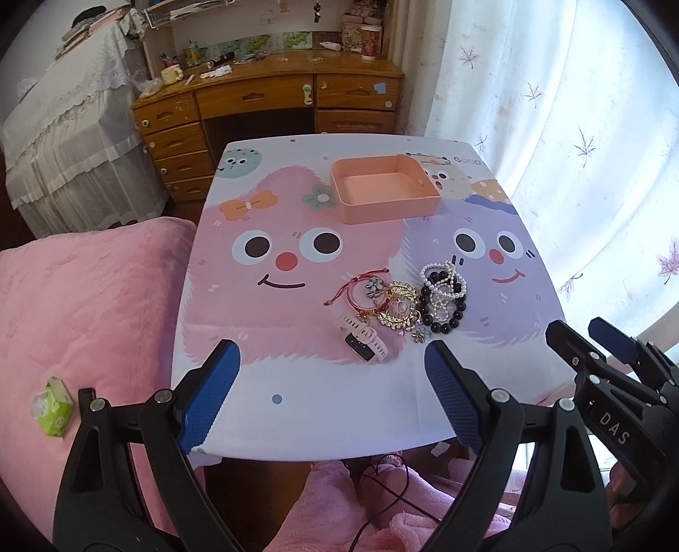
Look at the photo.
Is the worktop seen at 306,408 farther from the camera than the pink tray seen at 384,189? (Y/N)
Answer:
N.
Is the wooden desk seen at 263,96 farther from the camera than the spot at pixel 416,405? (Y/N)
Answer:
Y.
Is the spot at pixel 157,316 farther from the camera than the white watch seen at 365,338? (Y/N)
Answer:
Y.
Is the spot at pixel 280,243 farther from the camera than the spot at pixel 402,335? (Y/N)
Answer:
Y.
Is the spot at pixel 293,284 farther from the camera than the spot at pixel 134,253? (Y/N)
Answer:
N.
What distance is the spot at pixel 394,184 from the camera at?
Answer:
The camera is separated from the spot at pixel 394,184 by 520 mm.
